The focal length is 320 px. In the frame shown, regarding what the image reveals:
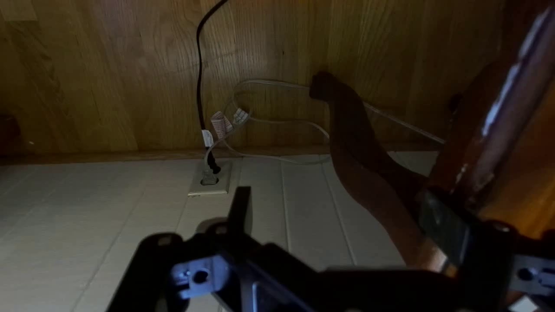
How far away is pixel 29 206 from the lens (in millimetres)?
522

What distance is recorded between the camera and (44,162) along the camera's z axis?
648mm

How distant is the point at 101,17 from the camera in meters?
0.538

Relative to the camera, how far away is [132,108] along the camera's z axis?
0.619 m

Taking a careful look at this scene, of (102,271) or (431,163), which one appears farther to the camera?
(431,163)

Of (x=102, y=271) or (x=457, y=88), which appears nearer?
(x=102, y=271)

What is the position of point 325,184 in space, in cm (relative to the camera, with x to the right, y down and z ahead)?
(8.1, 4.7, 56.8)

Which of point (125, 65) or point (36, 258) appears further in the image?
point (125, 65)

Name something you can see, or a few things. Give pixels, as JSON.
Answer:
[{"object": "table leg", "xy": [368, 173]}]

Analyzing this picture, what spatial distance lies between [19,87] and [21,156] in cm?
15.0

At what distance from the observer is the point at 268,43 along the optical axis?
56.9cm

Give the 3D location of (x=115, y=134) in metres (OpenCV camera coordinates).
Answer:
(-0.333, -0.048, 0.645)

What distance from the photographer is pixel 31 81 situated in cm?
58.9

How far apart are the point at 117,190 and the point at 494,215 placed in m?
0.568

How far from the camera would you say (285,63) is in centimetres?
58.7

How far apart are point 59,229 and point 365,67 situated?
575mm

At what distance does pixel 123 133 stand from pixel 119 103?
0.063 m

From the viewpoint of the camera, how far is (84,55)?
1.865 ft
